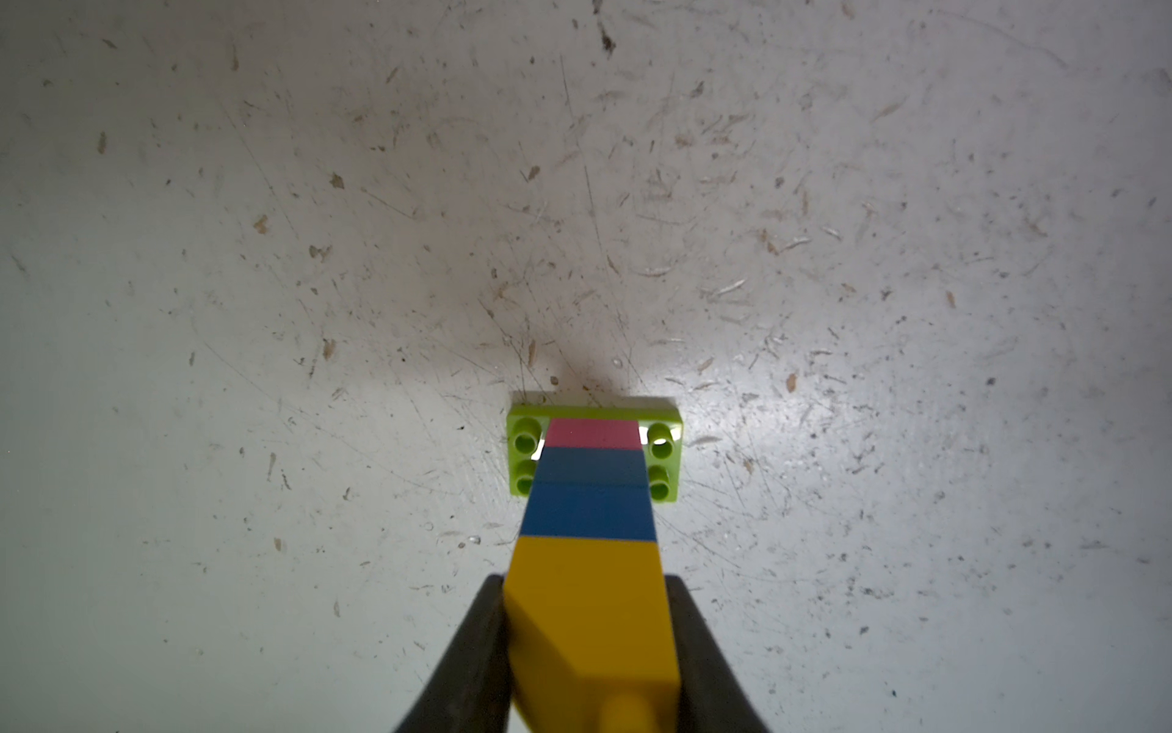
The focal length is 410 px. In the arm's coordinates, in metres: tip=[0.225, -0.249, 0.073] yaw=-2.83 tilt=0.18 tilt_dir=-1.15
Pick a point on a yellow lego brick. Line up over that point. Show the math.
Yellow lego brick: at (592, 642)
Where the gripper would land: (587, 454)
Gap right in the picture ~ 0.002 m
Gap up in the picture ~ 0.015 m, ignoring height (the point only appears below the landing spot because of the viewpoint)
Picture right, in the arm's axes = (cos(yaw), sin(yaw)) = (cos(-2.83), sin(-2.83)) = (-0.952, -0.307)
Picture up, in the arm's axes = (-sin(yaw), cos(yaw)) = (0.307, -0.952)
Move = gap right * picture right + gap up * picture up = 0.002 * (-0.952, -0.307) + 0.015 * (0.307, -0.952) = (0.003, -0.015) m
Target = tip + move = (0.225, -0.249) + (0.003, -0.015) = (0.228, -0.264) m
Length of the move = sqrt(0.003**2 + (-0.015)**2) = 0.015 m
Lined up already (within 0.02 m)? 0.015 < 0.02, so yes
